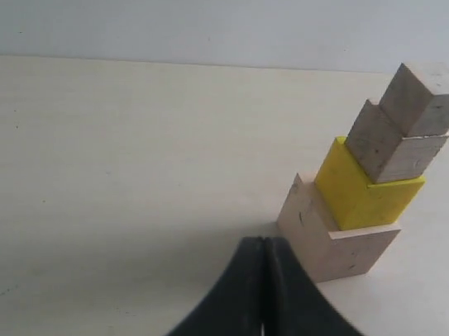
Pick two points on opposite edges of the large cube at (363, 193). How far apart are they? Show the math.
Physical span: about 8.2 cm
Edges: (318, 171), (400, 212)
Span in pixels = sqrt((400 - 318)^2 + (212 - 171)^2) = 92 px
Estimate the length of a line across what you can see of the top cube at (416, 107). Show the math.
Physical span: about 5.6 cm
Edges: (400, 129), (447, 68)
Span in pixels = sqrt((447 - 400)^2 + (129 - 68)^2) = 77 px
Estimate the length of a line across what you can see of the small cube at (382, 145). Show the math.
Physical span: about 6.6 cm
Edges: (350, 131), (427, 165)
Span in pixels = sqrt((427 - 350)^2 + (165 - 131)^2) = 84 px
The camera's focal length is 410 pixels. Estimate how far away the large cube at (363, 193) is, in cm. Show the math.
Depth = focal length * physical span / span in pixels = 410 * 8.2 / 92 = 36.5 cm
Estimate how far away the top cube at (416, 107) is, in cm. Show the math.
Depth = focal length * physical span / span in pixels = 410 * 5.6 / 77 = 29.8 cm
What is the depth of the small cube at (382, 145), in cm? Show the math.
Depth = focal length * physical span / span in pixels = 410 * 6.6 / 84 = 32.2 cm
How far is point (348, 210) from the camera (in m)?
0.350
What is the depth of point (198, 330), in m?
0.070
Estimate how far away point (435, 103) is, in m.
0.279
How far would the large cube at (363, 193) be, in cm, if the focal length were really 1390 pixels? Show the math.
Depth = focal length * physical span / span in pixels = 1390 * 8.2 / 92 = 123.9 cm
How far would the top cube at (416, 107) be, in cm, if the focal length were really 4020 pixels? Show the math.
Depth = focal length * physical span / span in pixels = 4020 * 5.6 / 77 = 292.4 cm
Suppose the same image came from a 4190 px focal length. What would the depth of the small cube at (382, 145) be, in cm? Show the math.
Depth = focal length * physical span / span in pixels = 4190 * 6.6 / 84 = 329.2 cm
